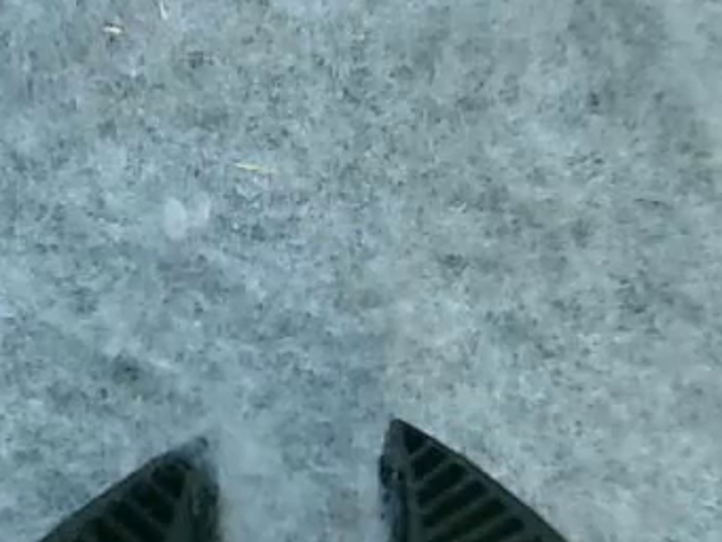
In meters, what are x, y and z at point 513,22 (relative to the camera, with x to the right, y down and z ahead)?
(0.021, -0.034, 0.137)

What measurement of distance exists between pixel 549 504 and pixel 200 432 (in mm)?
48

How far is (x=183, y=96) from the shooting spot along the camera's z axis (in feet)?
0.437

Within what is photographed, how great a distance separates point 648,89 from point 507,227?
2.7 centimetres

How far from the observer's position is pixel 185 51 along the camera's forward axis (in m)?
0.134

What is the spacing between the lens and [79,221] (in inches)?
5.15

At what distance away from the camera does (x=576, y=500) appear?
0.130 meters

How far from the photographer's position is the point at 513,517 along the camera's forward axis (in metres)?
0.101

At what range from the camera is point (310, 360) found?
130mm

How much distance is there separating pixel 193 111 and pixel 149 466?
5.0cm

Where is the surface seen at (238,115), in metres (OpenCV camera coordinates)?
(-0.017, -0.022, 0.133)

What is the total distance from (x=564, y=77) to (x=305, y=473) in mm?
65

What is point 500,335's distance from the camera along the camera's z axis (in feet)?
0.433

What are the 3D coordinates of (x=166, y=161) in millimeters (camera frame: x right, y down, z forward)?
(-27, -15, 132)

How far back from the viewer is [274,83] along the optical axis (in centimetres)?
13.4

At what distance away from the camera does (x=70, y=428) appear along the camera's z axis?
12.8 cm

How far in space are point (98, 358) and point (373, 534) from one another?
0.147 ft

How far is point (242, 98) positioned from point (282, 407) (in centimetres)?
4.3
